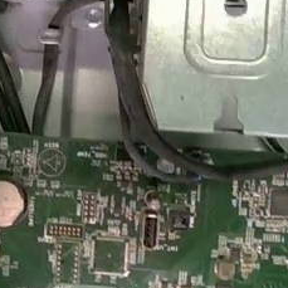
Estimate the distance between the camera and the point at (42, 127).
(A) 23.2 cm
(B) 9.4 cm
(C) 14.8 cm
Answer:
A
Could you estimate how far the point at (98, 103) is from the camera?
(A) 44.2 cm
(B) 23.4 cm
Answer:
B
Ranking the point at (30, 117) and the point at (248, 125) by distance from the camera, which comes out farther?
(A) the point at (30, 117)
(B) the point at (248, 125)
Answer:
A
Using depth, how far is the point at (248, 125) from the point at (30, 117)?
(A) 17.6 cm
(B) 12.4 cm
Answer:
B
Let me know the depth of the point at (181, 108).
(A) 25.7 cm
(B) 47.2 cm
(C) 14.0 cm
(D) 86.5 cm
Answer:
C
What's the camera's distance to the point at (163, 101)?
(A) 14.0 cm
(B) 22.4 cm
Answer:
A
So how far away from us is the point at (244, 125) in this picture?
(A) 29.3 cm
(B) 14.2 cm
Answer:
B
